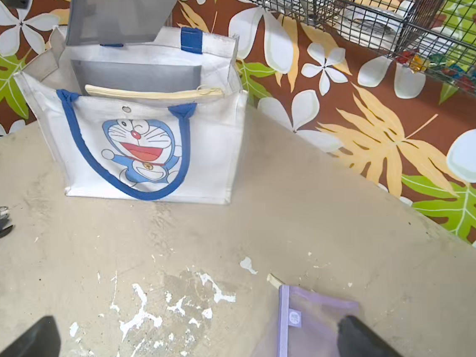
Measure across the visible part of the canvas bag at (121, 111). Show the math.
Real span ~ 30.1 cm
Opposite edges: (31, 107), (244, 118)
Span in the image = sqrt((244 - 31)**2 + (118 - 107)**2) = 213 px
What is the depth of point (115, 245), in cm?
48.1
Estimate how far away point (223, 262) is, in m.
0.469
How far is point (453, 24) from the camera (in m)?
0.396
